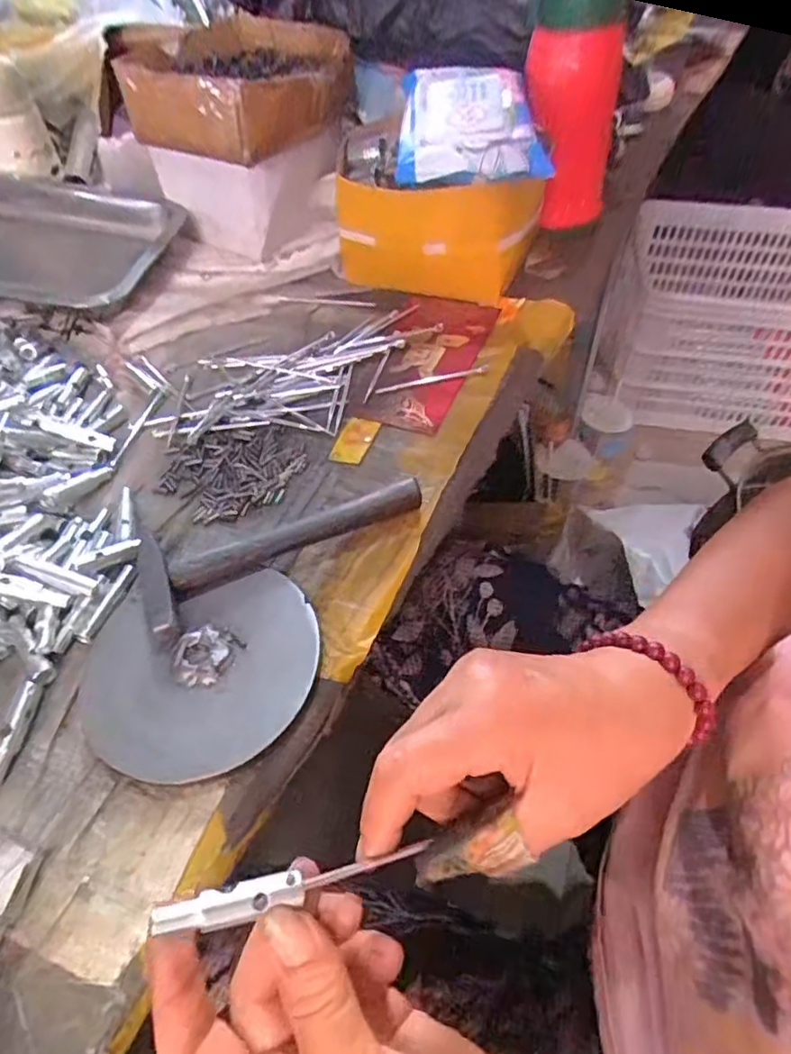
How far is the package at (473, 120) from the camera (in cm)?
47.7
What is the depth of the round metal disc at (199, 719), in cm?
32.8
